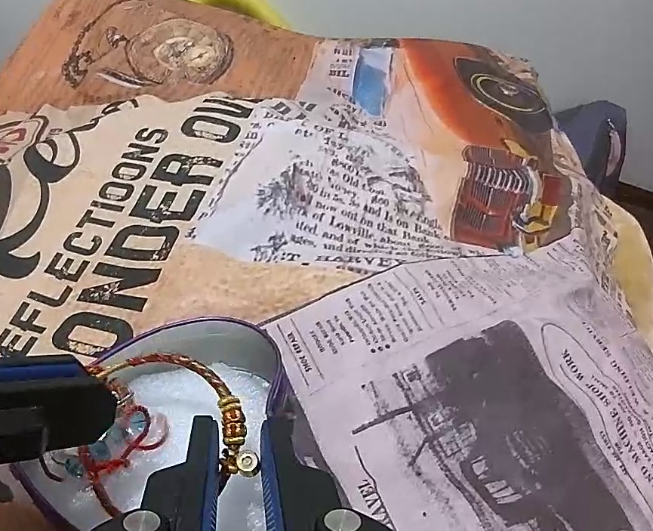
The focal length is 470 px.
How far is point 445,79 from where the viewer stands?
0.574m

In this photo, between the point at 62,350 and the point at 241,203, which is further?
the point at 241,203

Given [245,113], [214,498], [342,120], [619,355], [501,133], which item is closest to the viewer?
[214,498]

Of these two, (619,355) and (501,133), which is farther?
(501,133)

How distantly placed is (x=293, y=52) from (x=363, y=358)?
1.852 feet

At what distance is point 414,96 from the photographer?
0.546 metres

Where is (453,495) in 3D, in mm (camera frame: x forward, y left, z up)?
(149, -49, -80)

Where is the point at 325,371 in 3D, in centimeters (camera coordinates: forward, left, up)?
(19.0, 0.0, -4.3)

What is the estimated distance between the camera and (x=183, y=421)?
145 mm

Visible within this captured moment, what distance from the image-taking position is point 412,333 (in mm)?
208

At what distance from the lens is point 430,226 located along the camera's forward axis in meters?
0.301

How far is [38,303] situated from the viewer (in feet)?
0.684

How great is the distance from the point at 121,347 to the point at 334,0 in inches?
51.12

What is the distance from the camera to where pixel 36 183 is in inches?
10.61

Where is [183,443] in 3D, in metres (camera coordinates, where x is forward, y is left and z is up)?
(0.140, 0.046, -0.058)

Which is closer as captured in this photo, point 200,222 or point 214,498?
point 214,498

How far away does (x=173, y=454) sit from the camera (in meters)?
0.137

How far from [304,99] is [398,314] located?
0.348 m

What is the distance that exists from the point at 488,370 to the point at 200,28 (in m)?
0.536

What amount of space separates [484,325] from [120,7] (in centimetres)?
59.4

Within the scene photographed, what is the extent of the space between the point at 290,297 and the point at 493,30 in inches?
51.66

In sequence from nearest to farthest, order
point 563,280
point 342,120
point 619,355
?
point 619,355 → point 563,280 → point 342,120

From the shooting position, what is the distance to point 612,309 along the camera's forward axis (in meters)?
0.275
